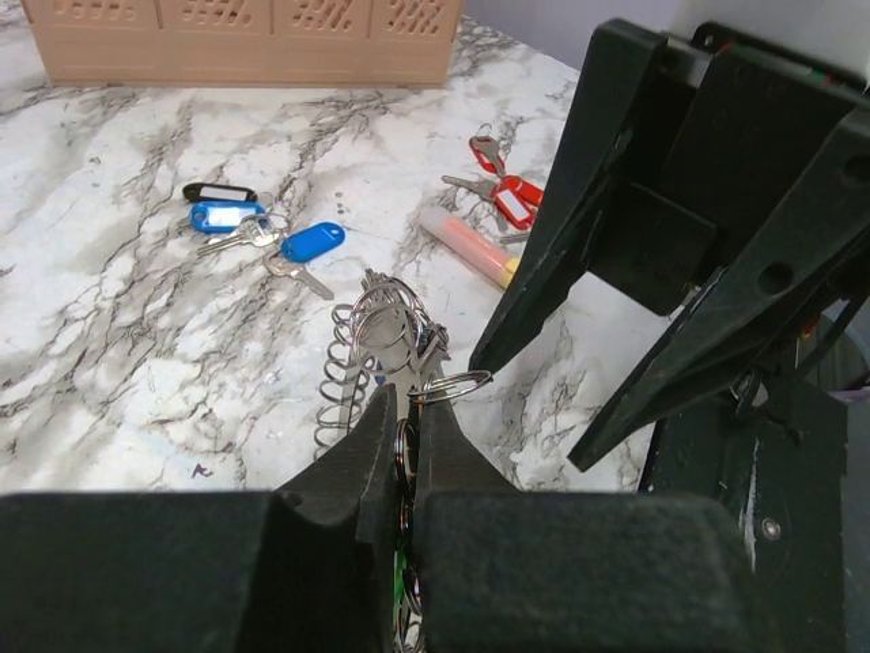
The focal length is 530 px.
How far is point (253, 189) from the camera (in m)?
0.382
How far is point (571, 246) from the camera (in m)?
0.189
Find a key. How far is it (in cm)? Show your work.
Pixel: (276, 264)
Opposite edges: (264, 258), (332, 292)
Size in pixels = √((332 - 264)² + (292 - 258)²) = 76 px
Real size ≈ 5.0 cm
Depth = focal length × real size / size in pixels = 530 × 5.0 / 76 = 34.9 cm
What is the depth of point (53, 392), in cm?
26.7
